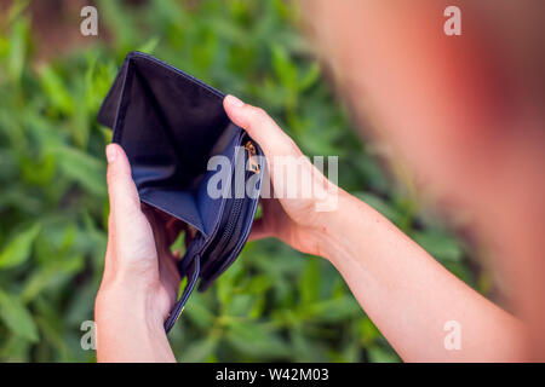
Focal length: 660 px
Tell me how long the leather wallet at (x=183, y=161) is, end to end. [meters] 0.135 m or so.
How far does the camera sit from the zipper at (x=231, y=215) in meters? The depth is 0.366 m.
